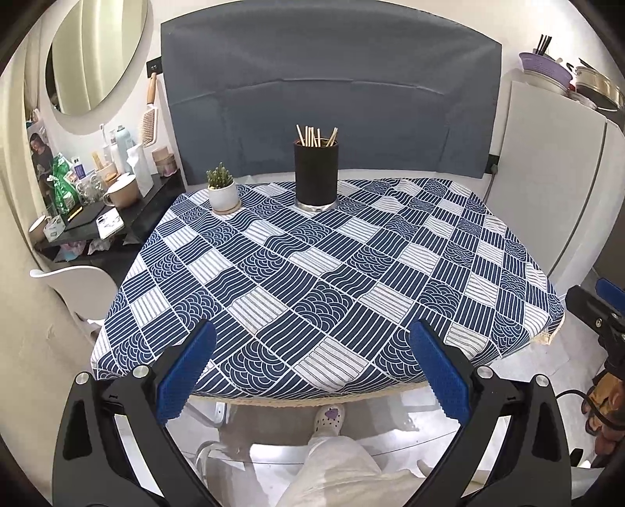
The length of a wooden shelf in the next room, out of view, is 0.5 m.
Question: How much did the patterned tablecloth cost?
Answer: Can't tell from the photo.

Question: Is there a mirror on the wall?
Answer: Yes, there is.

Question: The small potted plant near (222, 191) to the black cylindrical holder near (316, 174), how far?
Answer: Estimated: 22.8 cm.

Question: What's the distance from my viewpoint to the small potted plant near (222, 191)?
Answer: That's 54.3 cm.

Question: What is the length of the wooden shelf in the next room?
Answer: The wooden shelf in the next room is 0.5 m long.

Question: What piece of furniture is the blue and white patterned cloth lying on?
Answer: Table

